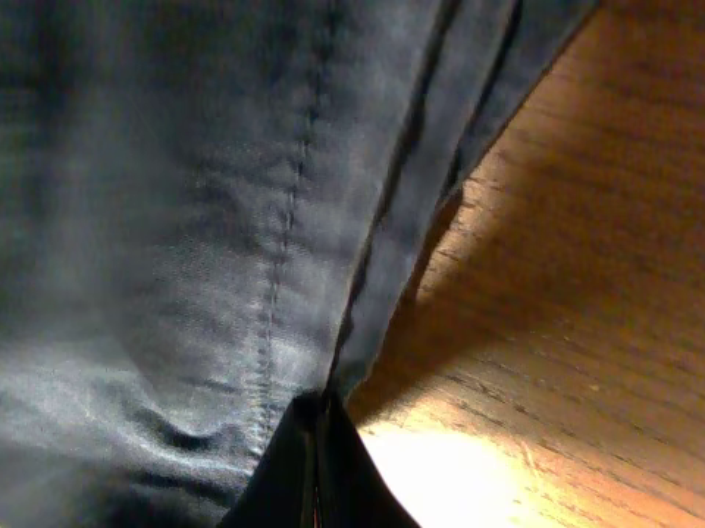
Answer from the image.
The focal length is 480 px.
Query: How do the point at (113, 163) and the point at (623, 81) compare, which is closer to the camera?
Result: point at (623, 81)
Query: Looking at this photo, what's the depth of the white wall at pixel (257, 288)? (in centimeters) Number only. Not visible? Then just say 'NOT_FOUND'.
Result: NOT_FOUND
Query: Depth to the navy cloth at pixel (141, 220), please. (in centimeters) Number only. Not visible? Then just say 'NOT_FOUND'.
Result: 9.1
